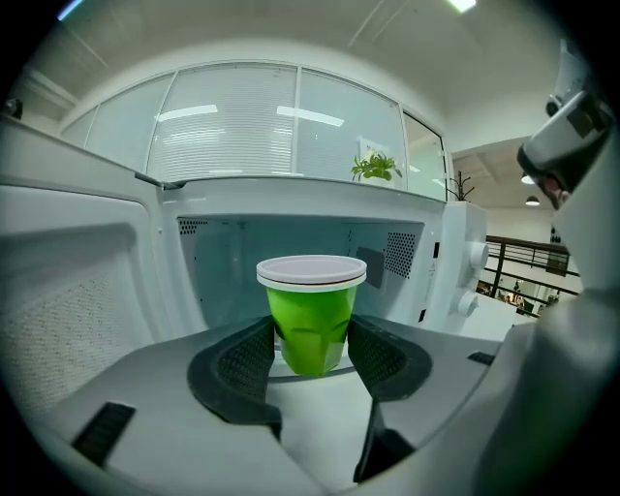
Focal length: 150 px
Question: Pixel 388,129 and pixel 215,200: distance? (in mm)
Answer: 1772 mm

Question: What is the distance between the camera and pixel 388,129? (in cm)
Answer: 114.7 cm

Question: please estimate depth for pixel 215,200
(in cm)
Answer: 11.6 cm

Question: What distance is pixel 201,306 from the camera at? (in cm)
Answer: 15.6 cm

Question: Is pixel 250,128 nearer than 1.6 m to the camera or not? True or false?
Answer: True

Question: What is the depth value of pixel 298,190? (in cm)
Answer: 12.9 cm

